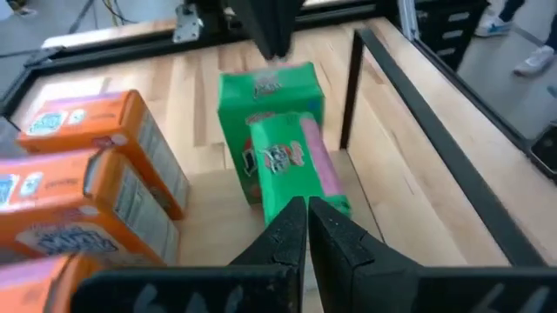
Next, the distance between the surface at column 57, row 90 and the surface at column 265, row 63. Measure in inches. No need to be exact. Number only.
15
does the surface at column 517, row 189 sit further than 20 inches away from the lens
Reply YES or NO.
NO
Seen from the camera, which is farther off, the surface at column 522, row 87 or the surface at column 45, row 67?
surface at column 522, row 87
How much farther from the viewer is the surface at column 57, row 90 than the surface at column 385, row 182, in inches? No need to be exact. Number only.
7
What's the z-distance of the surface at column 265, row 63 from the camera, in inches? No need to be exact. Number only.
21
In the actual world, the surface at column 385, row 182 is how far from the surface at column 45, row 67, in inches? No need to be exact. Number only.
26
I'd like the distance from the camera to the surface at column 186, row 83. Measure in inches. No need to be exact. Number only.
20
